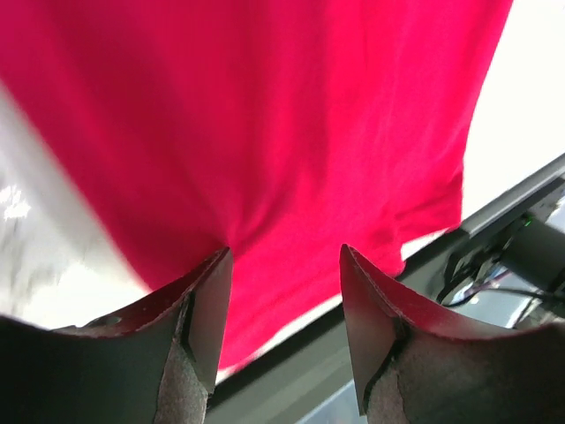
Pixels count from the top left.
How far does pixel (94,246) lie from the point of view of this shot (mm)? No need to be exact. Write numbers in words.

One hundred twenty millimetres.

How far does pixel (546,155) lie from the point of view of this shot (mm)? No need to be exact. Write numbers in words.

Three hundred thirty-three millimetres.

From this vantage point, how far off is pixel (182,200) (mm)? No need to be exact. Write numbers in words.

One hundred twenty-nine millimetres.

